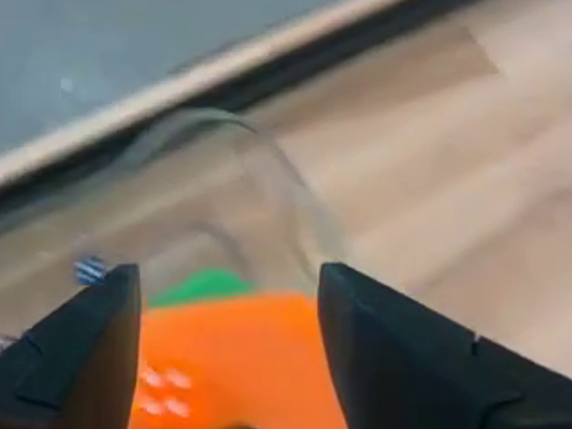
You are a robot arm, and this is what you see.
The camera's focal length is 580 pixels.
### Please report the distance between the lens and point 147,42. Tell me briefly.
The z-distance from the camera to point 147,42 is 129.1 cm.

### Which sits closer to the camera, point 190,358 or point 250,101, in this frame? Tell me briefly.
Between point 190,358 and point 250,101, the one more in the foreground is point 190,358.

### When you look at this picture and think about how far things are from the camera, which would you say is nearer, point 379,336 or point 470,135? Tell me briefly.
Measured from the camera, the closer of point 379,336 and point 470,135 is point 379,336.

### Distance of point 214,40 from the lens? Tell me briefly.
The depth of point 214,40 is 132.1 cm.

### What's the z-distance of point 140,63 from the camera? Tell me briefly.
Point 140,63 is at a depth of 127.4 cm.

